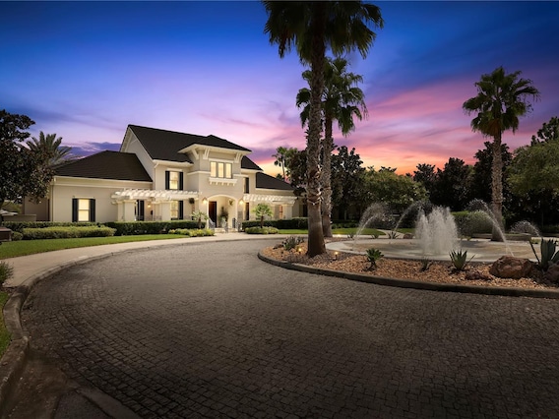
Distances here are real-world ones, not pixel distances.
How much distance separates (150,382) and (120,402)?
1.37ft

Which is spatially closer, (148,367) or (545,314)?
(148,367)

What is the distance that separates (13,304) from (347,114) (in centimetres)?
2042

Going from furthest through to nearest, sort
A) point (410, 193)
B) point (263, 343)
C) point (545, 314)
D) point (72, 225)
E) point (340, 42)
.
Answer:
1. point (410, 193)
2. point (72, 225)
3. point (340, 42)
4. point (545, 314)
5. point (263, 343)

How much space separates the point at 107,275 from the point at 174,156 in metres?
26.9

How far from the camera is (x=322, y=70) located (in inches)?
528

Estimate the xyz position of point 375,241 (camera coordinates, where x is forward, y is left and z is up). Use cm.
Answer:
(1881, -534, -178)

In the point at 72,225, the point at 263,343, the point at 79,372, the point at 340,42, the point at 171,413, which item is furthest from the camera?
the point at 72,225

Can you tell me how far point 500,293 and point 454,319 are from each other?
8.74 ft

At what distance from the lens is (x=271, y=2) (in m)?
12.9

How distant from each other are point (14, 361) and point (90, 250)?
1380cm

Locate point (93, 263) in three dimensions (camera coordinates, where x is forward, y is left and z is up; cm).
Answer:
(1323, 726, -209)

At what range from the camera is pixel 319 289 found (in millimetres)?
8564

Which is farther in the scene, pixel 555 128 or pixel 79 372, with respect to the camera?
pixel 555 128

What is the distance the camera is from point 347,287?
8779mm

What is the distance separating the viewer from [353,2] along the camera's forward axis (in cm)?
1274

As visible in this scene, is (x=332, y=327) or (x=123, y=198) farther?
(x=123, y=198)

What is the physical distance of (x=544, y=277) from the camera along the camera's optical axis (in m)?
8.59

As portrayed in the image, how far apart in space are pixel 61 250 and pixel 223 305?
13274 millimetres

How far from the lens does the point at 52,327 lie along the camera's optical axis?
5.89m

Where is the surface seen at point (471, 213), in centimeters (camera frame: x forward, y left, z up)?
(2940, -1675, -39)

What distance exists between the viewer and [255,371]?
4.13 m

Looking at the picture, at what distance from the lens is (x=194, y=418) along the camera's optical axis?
10.6 feet
